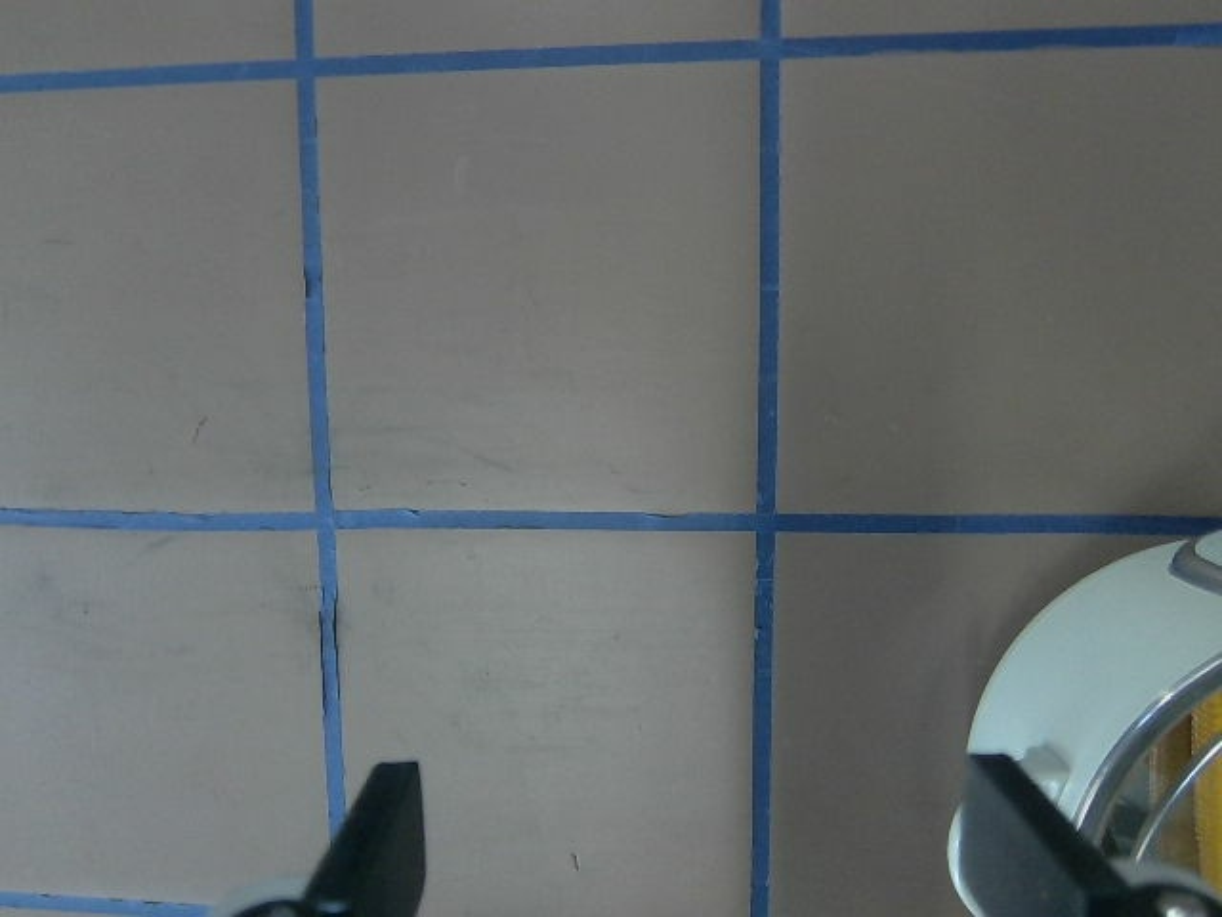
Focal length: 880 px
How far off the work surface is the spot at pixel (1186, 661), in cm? 12.6 cm
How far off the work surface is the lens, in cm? 46.1 cm
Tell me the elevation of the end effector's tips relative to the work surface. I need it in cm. 30.7 cm
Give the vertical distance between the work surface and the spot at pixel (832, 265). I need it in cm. 0.0 cm
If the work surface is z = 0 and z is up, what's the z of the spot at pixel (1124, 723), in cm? 13.0 cm
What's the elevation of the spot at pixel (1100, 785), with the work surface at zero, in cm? 13.6 cm
